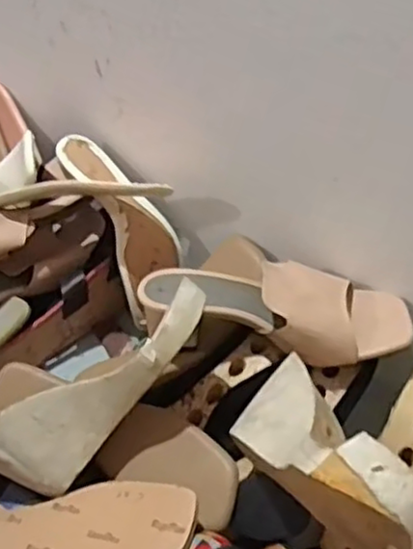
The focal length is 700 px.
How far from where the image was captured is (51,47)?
0.75 m

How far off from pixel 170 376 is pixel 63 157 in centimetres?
26.9

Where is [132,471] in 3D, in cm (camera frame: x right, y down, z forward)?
(-6.2, 16.4, 58.0)

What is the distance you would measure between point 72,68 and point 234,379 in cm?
37.2

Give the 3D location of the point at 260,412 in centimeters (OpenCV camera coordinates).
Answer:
(4.2, 11.2, 57.0)

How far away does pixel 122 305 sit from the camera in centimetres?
74.2

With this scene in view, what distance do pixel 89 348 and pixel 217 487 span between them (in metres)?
0.25

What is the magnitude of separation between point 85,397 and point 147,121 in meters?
0.31

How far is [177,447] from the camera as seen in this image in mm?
575

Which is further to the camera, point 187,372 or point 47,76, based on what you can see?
point 47,76

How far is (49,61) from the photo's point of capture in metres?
0.77

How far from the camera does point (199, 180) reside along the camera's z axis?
2.363 feet

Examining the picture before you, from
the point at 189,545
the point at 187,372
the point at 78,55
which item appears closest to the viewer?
the point at 189,545

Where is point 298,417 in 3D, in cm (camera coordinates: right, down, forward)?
(6.7, 10.6, 52.3)

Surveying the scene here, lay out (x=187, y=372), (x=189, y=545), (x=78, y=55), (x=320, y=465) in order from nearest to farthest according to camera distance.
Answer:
(x=320, y=465) → (x=189, y=545) → (x=187, y=372) → (x=78, y=55)

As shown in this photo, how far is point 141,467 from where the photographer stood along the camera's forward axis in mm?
575

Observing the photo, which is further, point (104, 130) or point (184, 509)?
point (104, 130)

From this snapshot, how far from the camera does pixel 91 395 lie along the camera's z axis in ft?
1.81

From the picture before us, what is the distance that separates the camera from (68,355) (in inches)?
28.93

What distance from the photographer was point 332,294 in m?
0.62

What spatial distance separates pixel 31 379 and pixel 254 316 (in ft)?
0.69

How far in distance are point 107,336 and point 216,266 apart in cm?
14.3
